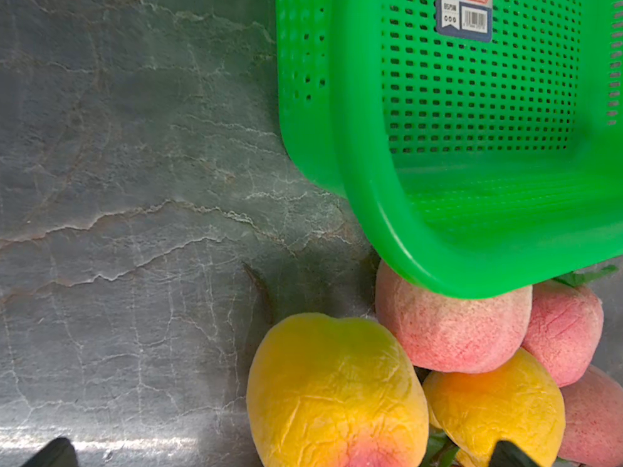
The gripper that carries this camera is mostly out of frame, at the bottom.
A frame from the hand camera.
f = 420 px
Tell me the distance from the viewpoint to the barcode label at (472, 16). 266 mm
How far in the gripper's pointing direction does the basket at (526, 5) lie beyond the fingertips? 271 mm
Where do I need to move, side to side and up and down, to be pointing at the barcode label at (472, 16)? right by 126 mm; up by 79 mm
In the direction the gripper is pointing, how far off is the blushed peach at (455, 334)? 88 mm
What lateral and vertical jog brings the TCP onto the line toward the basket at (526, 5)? right by 180 mm; up by 84 mm
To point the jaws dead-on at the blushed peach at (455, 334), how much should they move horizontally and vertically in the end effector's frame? right by 83 mm; down by 40 mm
